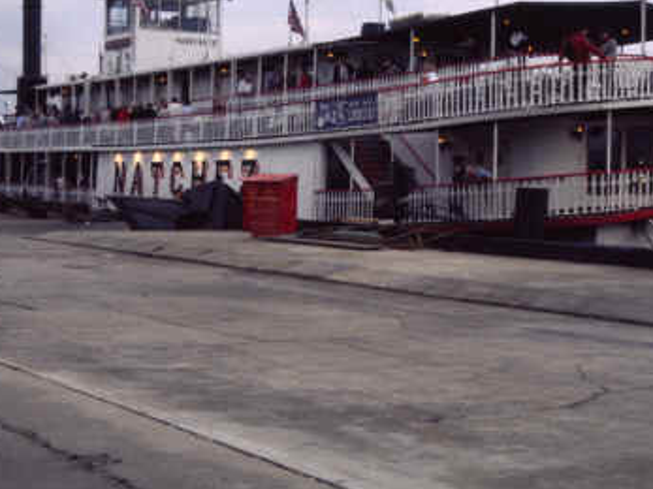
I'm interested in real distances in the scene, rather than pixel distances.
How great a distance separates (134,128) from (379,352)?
106 feet

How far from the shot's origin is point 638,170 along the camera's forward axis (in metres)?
21.6

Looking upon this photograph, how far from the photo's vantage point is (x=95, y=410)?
7406mm

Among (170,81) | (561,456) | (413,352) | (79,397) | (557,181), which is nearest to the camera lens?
(561,456)

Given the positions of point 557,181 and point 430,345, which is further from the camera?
point 557,181

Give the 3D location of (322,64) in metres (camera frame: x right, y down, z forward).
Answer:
(-0.12, -5.83, 34.16)

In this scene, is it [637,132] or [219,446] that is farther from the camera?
[637,132]

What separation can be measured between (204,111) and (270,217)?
11138mm

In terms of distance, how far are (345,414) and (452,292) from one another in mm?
9171

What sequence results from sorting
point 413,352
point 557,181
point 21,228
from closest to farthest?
point 413,352 → point 557,181 → point 21,228

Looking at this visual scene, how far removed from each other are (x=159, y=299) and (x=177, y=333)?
11.9 feet

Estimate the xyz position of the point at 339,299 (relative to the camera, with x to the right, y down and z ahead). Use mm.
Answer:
(200, 836, 15916)

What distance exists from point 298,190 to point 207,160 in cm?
646

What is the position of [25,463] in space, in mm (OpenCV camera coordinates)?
(-1669, 1215, 5884)

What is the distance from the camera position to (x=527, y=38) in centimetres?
2825

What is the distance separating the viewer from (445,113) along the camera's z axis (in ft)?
83.2

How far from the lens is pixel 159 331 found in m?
11.8

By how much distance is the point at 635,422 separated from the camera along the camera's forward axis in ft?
24.0

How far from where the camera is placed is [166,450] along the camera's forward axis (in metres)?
6.26

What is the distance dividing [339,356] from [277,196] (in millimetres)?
16617

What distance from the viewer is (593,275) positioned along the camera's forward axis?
17.5 m

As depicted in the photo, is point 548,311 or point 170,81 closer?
point 548,311

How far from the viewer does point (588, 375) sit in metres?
9.31
